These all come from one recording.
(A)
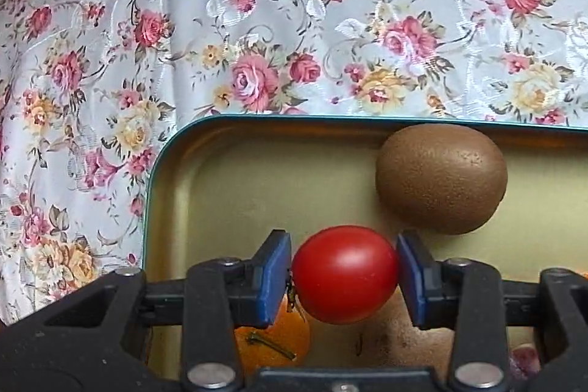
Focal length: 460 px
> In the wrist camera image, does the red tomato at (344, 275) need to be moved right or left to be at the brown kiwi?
Right
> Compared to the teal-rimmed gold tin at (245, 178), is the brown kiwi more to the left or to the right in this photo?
Right
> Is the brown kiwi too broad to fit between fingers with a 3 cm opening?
Yes
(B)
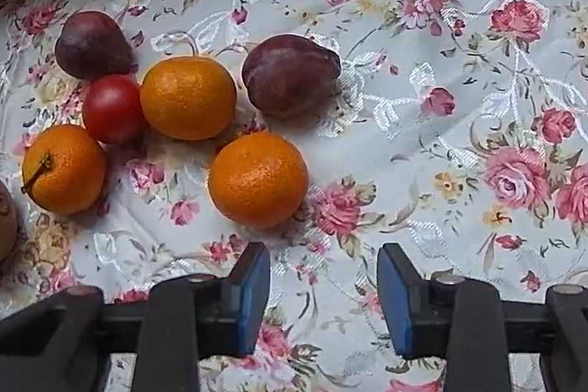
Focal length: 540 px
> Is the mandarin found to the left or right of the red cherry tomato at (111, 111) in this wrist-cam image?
Right
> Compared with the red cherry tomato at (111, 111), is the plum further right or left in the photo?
Right
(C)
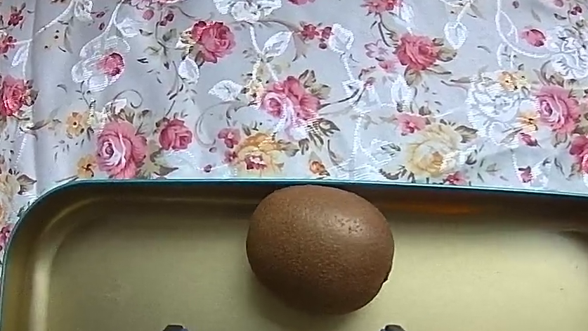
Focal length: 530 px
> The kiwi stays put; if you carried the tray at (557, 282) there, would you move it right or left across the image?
Left
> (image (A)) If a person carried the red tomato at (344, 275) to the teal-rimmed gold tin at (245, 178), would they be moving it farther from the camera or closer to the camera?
Farther
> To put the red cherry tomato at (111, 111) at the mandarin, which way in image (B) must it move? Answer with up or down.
Down
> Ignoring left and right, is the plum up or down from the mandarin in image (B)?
Up
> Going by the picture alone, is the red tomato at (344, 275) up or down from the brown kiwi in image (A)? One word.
Down
